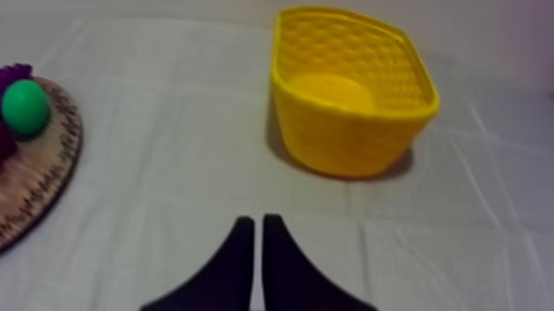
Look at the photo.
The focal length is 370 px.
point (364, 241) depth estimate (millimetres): 350
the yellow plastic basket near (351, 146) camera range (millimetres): 352
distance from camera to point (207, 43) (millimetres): 555
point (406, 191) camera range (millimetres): 403
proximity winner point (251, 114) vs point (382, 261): point (382, 261)
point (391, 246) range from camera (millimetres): 350
